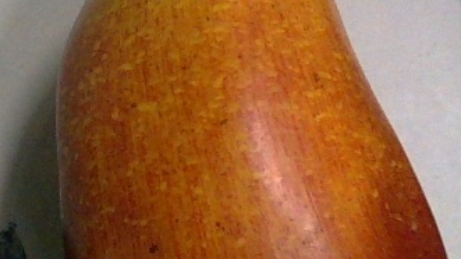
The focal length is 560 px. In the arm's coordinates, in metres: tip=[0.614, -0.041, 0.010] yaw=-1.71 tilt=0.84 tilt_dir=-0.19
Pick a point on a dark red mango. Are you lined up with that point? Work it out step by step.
Dark red mango: at (249, 199)
Spot straight below the gripper: (247, 253)
Offset right in the picture ≈ -0.004 m
Offset up in the picture ≈ 0.005 m
Picture right, in the arm's axes = (cos(yaw), sin(yaw)) = (cos(-1.71), sin(-1.71)) = (-0.139, -0.990)
Picture up, in the arm's axes = (-sin(yaw), cos(yaw)) = (0.990, -0.139)
Move = offset right × picture right + offset up × picture up = -0.004 × (-0.139, -0.990) + 0.005 × (0.990, -0.139) = (0.006, 0.003) m
Target = tip + move = (0.614, -0.041) + (0.006, 0.003) = (0.620, -0.038) m
Distance to move = √(0.006² + 0.003²) = 0.007 m
Lined up (within 0.02 m)? 0.007 < 0.02, so yes
